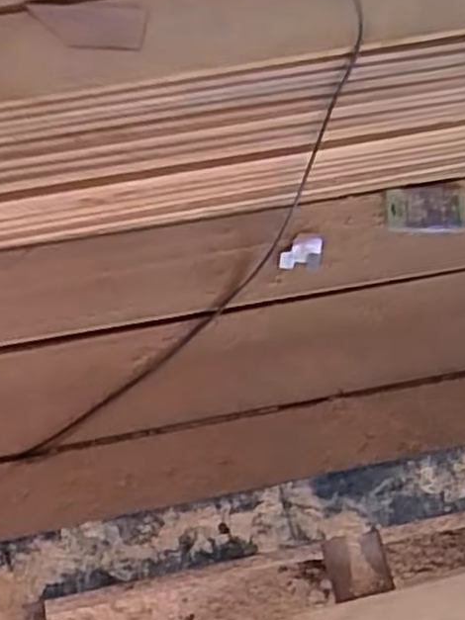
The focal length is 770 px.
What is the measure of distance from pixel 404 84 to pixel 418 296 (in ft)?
1.252

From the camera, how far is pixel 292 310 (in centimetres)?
143.9

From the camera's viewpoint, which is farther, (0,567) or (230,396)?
(230,396)

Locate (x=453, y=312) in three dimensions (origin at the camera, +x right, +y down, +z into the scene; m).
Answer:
(0.411, 0.006, 1.434)

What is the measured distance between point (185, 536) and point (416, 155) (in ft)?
2.728

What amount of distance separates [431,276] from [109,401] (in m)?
0.645

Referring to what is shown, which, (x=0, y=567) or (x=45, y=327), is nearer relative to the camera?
(x=0, y=567)

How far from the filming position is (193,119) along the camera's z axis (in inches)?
51.32

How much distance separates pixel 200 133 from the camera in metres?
1.338

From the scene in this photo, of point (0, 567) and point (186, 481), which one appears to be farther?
point (186, 481)

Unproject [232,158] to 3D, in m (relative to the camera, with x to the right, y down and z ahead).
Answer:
(-0.001, -0.272, 1.402)

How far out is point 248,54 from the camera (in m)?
1.243

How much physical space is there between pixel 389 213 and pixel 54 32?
27.43 inches

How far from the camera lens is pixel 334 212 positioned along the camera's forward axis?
1.515m

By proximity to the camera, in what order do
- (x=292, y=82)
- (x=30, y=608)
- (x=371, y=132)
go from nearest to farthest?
1. (x=30, y=608)
2. (x=292, y=82)
3. (x=371, y=132)

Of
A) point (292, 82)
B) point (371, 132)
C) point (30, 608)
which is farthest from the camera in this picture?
point (371, 132)

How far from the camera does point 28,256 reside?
1.483 meters

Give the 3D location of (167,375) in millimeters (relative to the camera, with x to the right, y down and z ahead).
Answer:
(-115, 117, 1378)

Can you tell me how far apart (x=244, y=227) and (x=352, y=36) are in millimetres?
406

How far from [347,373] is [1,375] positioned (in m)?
0.610

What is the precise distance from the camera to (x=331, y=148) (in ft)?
4.682

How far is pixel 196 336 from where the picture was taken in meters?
1.411

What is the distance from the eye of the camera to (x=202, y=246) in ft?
4.842
